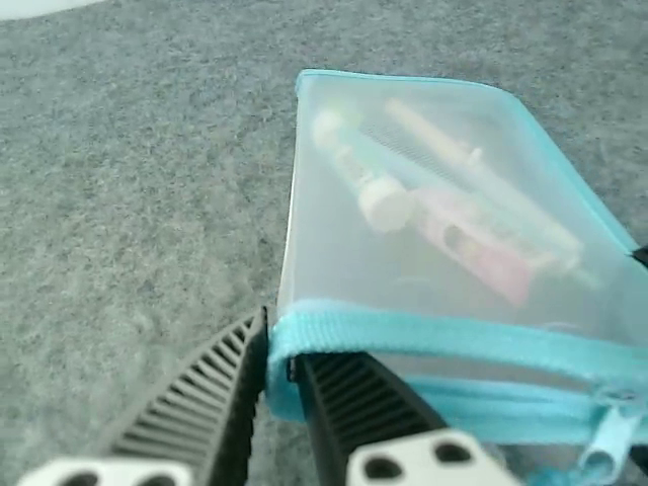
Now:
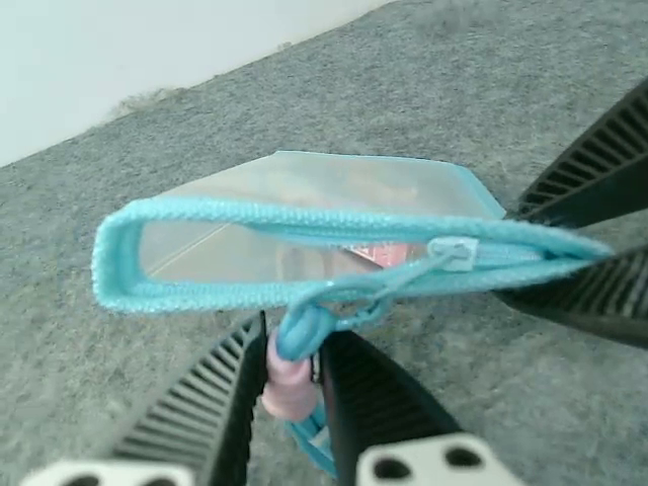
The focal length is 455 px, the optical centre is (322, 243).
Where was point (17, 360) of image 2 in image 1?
[44, 248]
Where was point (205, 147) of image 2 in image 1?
[266, 45]
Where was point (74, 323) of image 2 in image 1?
[107, 220]
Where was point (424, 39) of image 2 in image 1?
out of view
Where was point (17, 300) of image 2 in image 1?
[47, 180]
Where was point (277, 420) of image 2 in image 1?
hidden
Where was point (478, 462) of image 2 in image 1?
on the gripper
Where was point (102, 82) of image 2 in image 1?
out of view
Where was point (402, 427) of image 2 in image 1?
on the gripper
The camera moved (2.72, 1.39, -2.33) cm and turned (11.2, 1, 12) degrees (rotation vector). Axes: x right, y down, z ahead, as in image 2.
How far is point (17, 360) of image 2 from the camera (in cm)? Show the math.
In image 1: (44, 248)
Lens distortion: small
Without the rotation = (44, 248) rotated by (-11.2, -1, -12) degrees = (40, 400)
Disparity in y = 400 - 360 = 40 px
Pixels from centre = 400 - 243 = 157 px
Depth = (focal length * move down - pixels from centre * move ahead) / disparity = (455 * 1.39 - 157 * (-2.33)) / 40 = (632.45 - (-365.81)) / 40 = 998.26 / 40 = 25.0 cm
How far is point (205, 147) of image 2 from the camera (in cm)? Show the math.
In image 1: (266, 45)
Lens distortion: small
Without the rotation = (266, 45) rotated by (-11.2, -1, -12) degrees = (233, 158)
Disparity in x = 233 - 205 = 28 px
Pixels from centre = 233 - 322 = -89 px
Depth = (focal length * move right - pixels from centre * move ahead) / disparity = (455 * 2.72 - (-89) * (-2.33)) / 28 = (1237.6 - 207.37) / 28 = 1030.23 / 28 = 36.8 cm
